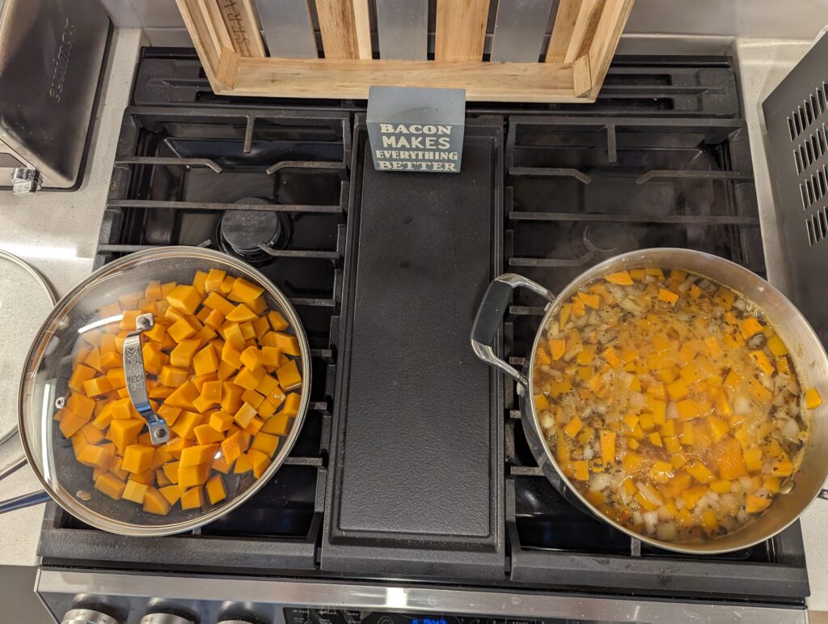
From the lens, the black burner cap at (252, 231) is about 29 inches away.
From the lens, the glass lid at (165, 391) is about 25 inches away.
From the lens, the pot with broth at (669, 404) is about 25 inches away.
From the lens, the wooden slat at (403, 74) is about 30 inches away.
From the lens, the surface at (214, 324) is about 26 inches away.
